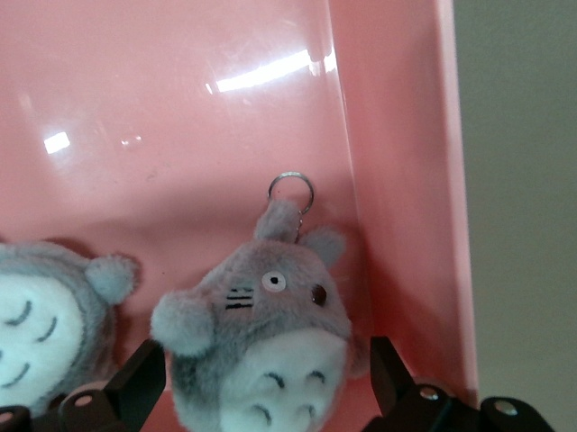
### Toward the grey plush at <261, 306>: must the pink bin at <397, 180> shift left or right in the frame?
Left

### If the robot picked up the pink bin at <397, 180>, which way would it have to carry it in the image to reach the grey plush at <261, 306>, down or up?
Down

